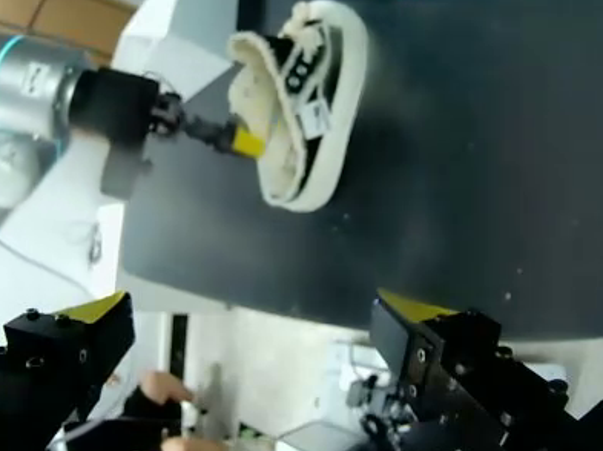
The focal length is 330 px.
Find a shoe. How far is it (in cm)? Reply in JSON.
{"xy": [295, 92], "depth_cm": 30.2}
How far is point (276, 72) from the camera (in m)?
0.287
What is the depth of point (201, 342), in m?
1.660
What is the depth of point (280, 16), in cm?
49.6
